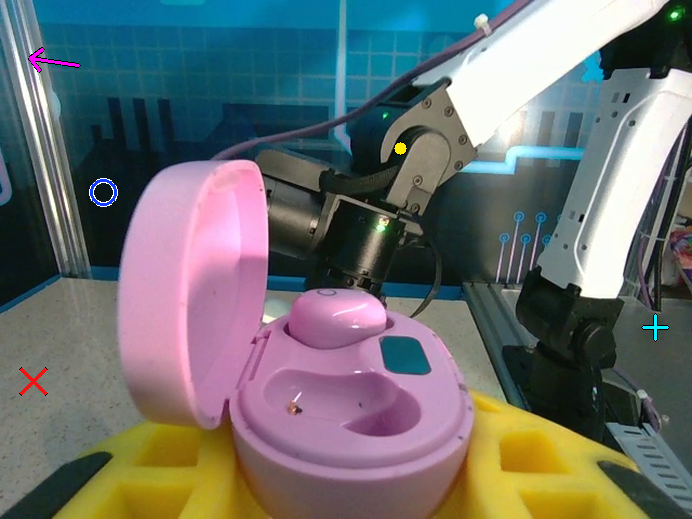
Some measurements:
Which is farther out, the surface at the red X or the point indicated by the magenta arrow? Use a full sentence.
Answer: Given the surface at the red X and the point indicated by the magenta arrow, the farther one from the lens is the point indicated by the magenta arrow.
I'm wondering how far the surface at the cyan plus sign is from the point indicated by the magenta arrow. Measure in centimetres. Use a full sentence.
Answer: distance from the point indicated by the magenta arrow to the surface at the cyan plus sign is roughly 104.8 centimeters
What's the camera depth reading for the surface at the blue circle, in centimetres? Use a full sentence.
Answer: Along the camera's viewing axis, the surface at the blue circle is 75.0 centimeters out.
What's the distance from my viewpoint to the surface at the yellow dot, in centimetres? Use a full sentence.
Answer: Relative to the camera, the surface at the yellow dot sits at a depth of 27.2 centimeters.
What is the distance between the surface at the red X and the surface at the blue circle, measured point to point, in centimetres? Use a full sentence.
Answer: The distance separating the surface at the red X and the surface at the blue circle is roughly 38.5 centimeters.
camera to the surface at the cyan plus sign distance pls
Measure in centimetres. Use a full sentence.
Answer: In this image, the depth of the surface at the cyan plus sign is roughly 62.5 centimeters.
